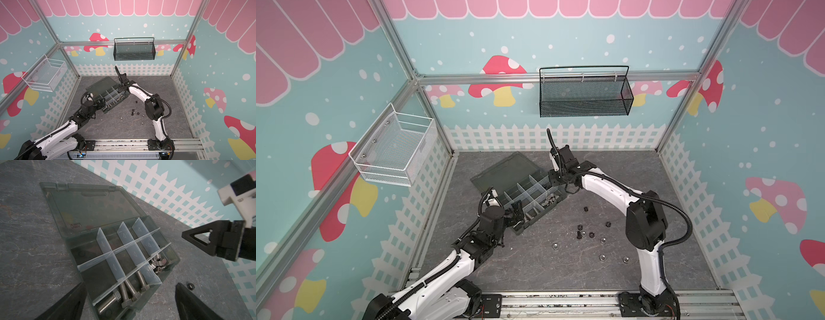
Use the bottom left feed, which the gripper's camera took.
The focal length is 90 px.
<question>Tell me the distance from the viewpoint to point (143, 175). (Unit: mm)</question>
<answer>448 millimeters</answer>
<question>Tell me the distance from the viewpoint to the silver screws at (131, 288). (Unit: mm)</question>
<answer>223 millimeters</answer>
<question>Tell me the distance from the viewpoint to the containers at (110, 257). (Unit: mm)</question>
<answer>215 millimeters</answer>
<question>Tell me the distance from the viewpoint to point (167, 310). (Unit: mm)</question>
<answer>259 millimeters</answer>
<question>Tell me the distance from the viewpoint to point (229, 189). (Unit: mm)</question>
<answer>174 millimeters</answer>
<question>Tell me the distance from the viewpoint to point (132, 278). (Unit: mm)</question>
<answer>255 millimeters</answer>
